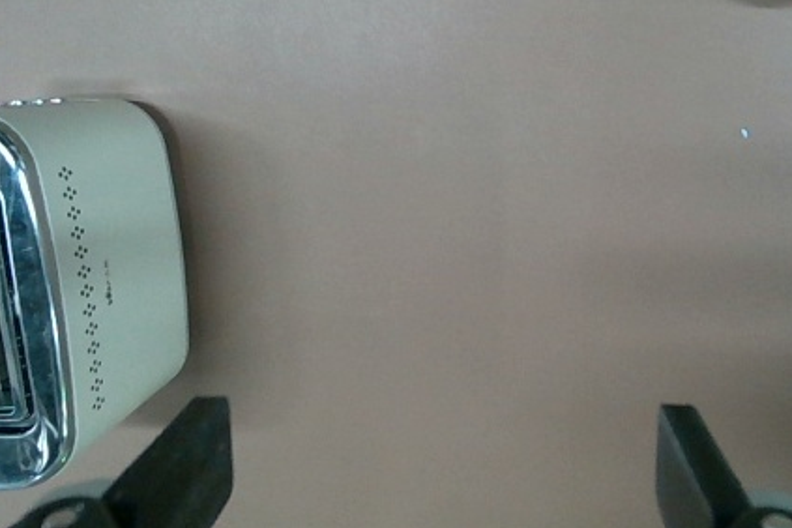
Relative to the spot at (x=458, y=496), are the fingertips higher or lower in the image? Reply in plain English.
The fingertips are higher in the image.
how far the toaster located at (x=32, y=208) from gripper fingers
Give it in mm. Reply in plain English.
The gap from the gripper tips to the toaster located at (x=32, y=208) is around 395 mm.
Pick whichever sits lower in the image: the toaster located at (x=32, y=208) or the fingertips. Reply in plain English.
The fingertips are lower in the image.
